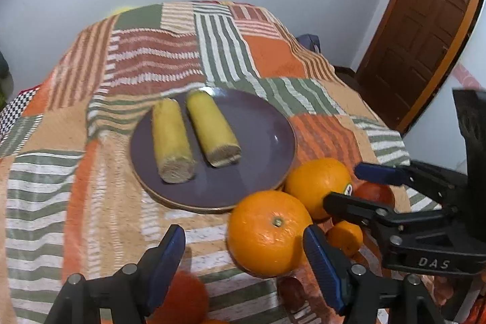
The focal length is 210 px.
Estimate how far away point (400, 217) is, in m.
0.097
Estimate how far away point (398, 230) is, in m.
0.092
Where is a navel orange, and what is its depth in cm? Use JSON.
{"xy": [267, 223], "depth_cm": 13.5}
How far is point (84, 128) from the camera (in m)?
0.228
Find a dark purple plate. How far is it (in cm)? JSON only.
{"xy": [265, 135], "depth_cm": 25.1}
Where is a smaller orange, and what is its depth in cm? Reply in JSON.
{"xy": [344, 236], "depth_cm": 15.9}
